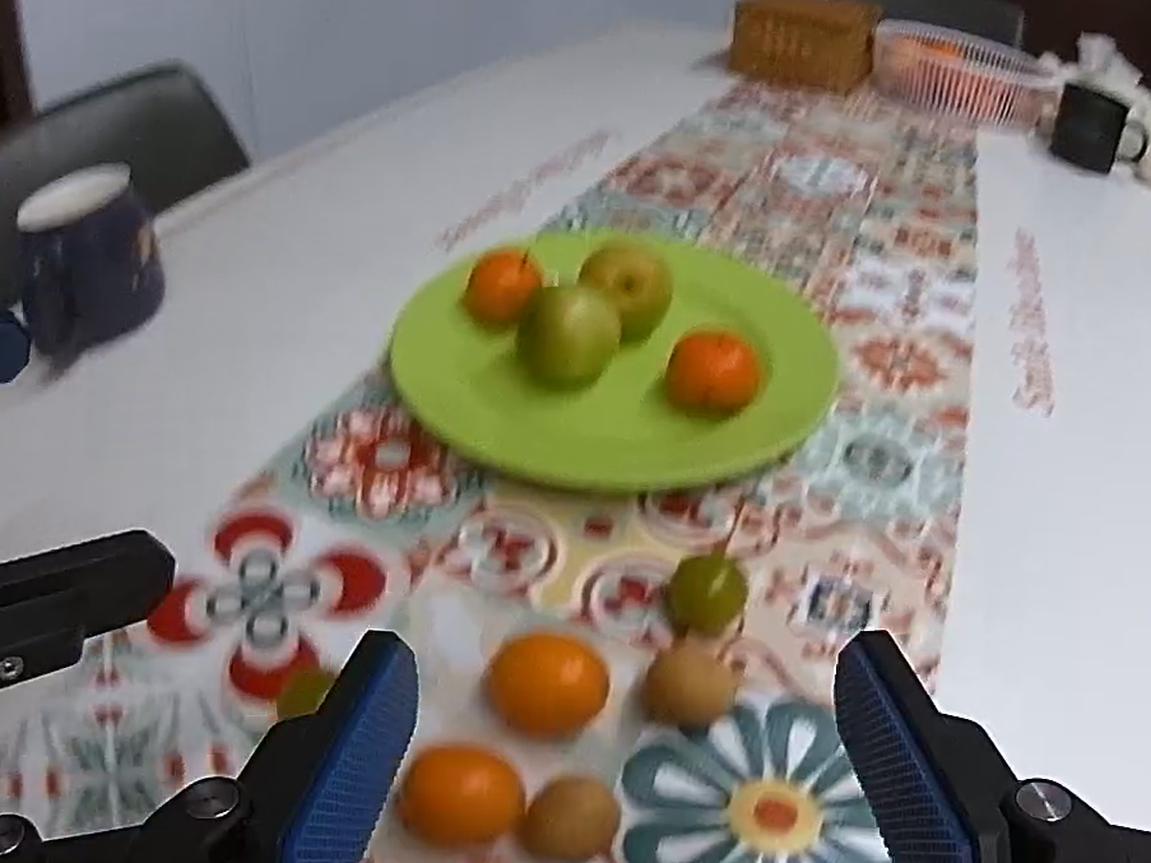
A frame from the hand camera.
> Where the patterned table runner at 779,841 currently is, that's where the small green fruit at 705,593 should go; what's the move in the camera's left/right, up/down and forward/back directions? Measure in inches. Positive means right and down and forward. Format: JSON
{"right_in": 1, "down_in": 3, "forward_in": -2}
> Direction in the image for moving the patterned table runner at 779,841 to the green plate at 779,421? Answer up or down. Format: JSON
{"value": "up"}
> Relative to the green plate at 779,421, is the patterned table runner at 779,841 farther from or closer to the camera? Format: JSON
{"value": "closer"}
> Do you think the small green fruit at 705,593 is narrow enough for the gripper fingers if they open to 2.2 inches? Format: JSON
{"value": true}
